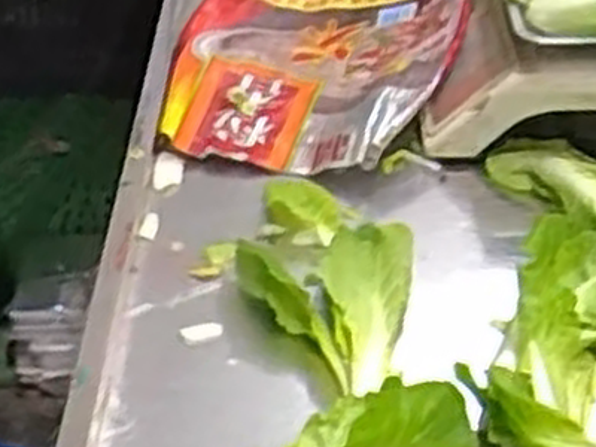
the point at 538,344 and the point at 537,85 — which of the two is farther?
the point at 537,85

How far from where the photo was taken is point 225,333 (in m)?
0.798

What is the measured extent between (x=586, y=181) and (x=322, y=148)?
207 millimetres

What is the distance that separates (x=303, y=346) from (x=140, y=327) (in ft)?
0.376

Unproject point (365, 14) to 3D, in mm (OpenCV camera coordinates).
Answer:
(65, -201, 1131)

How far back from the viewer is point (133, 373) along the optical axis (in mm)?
776

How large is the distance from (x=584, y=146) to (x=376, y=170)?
6.97 inches

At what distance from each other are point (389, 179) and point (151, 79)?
1.580ft

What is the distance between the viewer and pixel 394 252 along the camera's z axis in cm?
82.8

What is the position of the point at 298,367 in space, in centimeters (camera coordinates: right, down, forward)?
(0.1, 9.6, 78.5)

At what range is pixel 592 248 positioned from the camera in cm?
80.9

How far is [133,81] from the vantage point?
1.390 meters

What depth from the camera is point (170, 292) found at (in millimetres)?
832

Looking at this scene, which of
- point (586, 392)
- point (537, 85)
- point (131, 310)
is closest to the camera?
point (586, 392)

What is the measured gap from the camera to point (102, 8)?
4.437 ft

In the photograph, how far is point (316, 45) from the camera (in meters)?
1.099

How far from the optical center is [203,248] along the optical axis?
85.7cm

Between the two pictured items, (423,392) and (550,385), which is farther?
(550,385)

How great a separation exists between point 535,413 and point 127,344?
0.918 feet

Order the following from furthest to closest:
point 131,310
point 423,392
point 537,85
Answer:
point 537,85
point 131,310
point 423,392

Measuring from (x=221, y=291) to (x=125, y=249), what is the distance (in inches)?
3.62

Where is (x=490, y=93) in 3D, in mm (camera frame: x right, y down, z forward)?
(151, -102, 918)

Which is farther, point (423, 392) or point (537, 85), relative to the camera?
point (537, 85)
